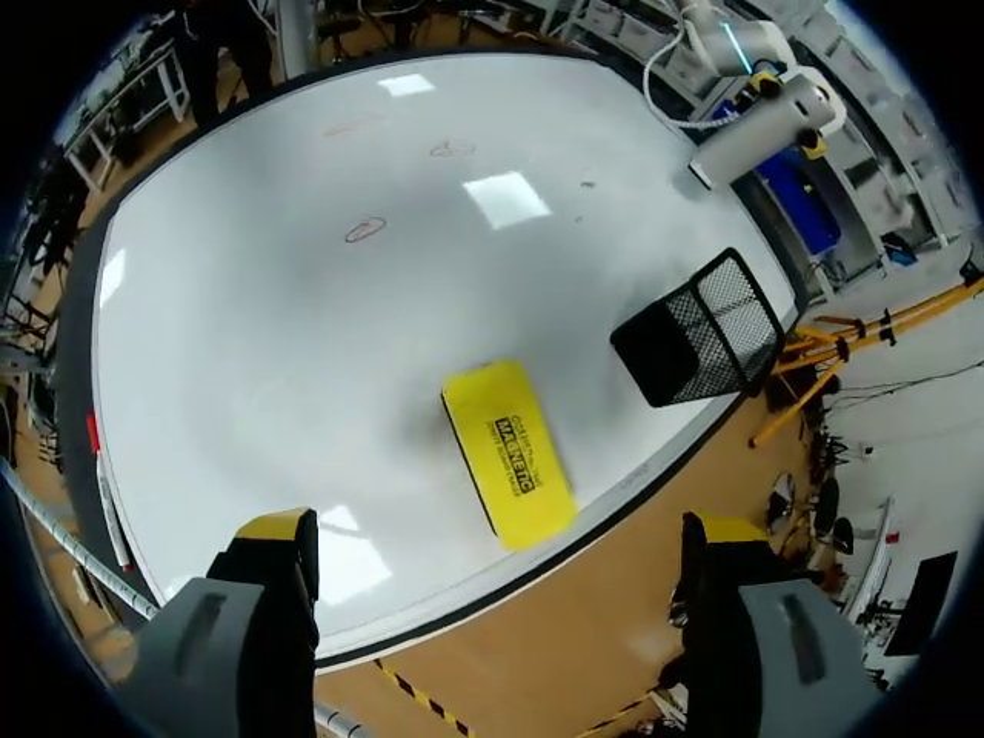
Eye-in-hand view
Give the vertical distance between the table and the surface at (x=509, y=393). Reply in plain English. Relative to the table, the height of the surface at (x=509, y=393) is 2.7 centimetres.
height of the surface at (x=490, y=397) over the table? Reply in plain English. Relative to the table, the height of the surface at (x=490, y=397) is 2.7 centimetres.
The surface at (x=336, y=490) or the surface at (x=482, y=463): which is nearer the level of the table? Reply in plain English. The one that's lower is the surface at (x=336, y=490).
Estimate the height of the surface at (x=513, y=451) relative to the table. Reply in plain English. Relative to the table, the height of the surface at (x=513, y=451) is 2.7 centimetres.
